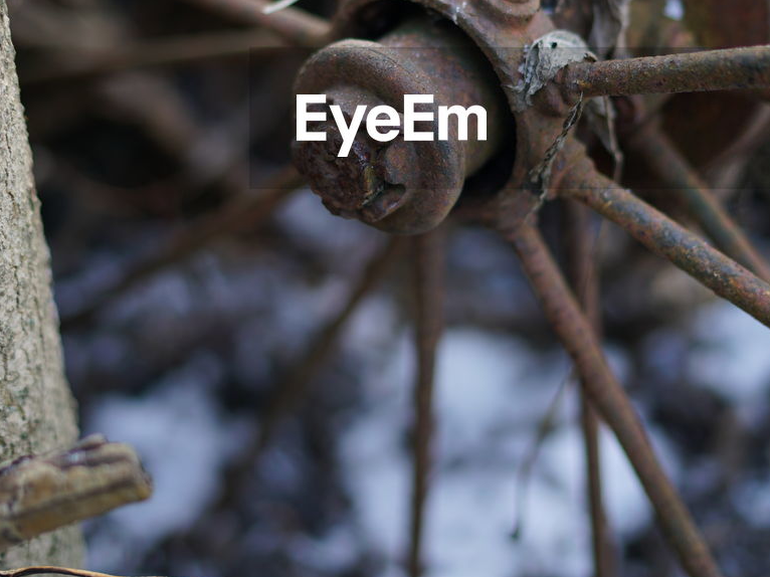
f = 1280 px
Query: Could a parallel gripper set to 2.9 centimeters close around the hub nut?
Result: nope
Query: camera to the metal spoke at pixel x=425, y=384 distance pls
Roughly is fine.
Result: about 58 centimeters
